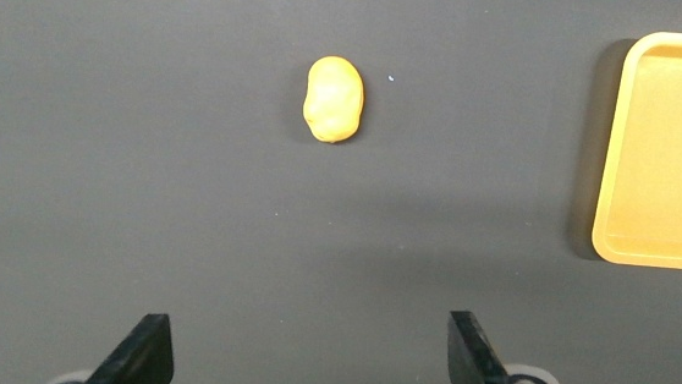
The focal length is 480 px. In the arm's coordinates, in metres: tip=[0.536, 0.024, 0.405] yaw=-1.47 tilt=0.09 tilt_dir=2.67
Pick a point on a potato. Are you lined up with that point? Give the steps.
Potato: at (335, 91)
Where the gripper would land: (349, 160)
Offset right in the image ~ -0.013 m
Offset up in the image ~ 0.083 m
Image right, in the arm's axes = (cos(yaw), sin(yaw)) = (cos(-1.47), sin(-1.47)) = (0.101, -0.995)
Image up, in the arm's axes = (-sin(yaw), cos(yaw)) = (0.995, 0.101)
Move = offset right * image right + offset up * image up = -0.013 * (0.101, -0.995) + 0.083 * (0.995, 0.101) = (0.081, 0.021) m
New position = tip + move = (0.536, 0.024) + (0.081, 0.021) = (0.617, 0.045) m
Length of the move = sqrt(0.081**2 + 0.021**2) = 0.084 m
Lined up (within 0.02 m)? 0.084 >= 0.02, so no
